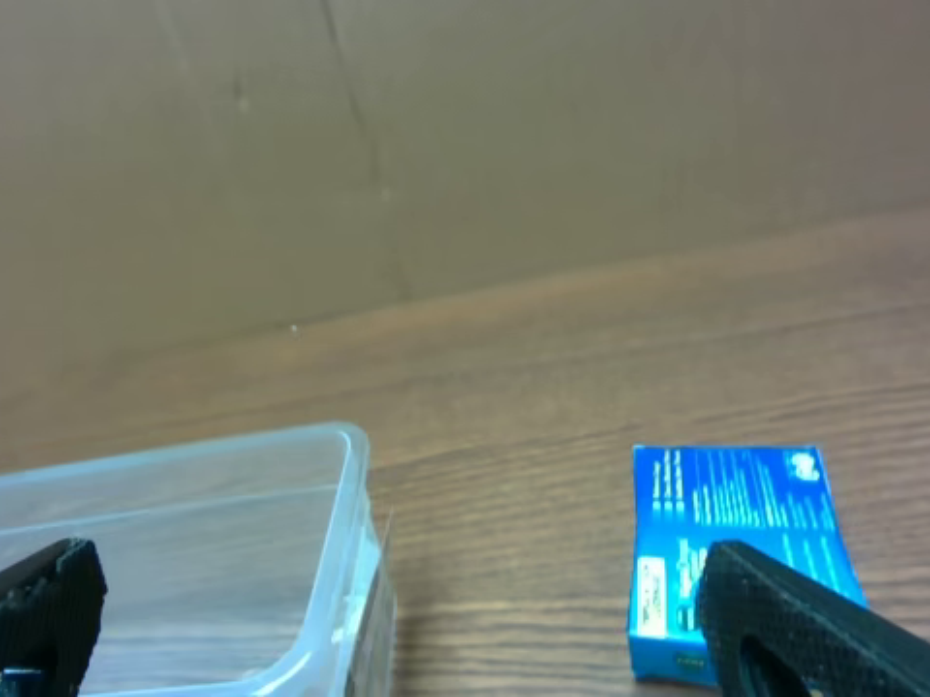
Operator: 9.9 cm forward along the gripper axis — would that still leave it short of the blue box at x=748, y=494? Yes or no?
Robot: yes
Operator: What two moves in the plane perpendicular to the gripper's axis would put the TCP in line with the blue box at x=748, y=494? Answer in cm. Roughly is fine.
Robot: The gripper should go 16 cm right and 10 cm down.
